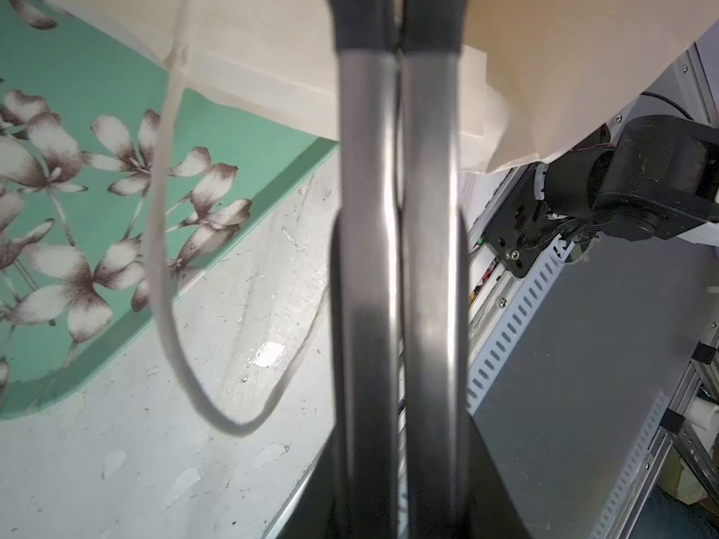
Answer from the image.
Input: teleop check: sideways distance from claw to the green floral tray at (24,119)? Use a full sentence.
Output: Laterally, the green floral tray lies away from the gripper tips by 19.6 cm left.
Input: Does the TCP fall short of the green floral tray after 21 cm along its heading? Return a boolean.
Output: False
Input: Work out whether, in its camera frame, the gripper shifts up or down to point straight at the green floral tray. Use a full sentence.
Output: To point right at the green floral tray, the image-frame shift for the gripper is up.
